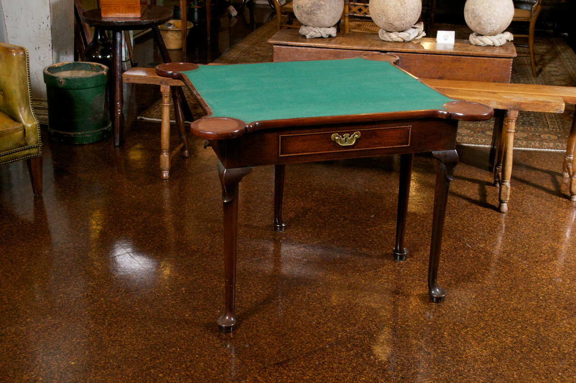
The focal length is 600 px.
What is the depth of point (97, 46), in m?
4.566
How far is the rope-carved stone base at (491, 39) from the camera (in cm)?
374.2
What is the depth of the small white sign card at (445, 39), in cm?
387.9
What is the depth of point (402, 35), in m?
3.834
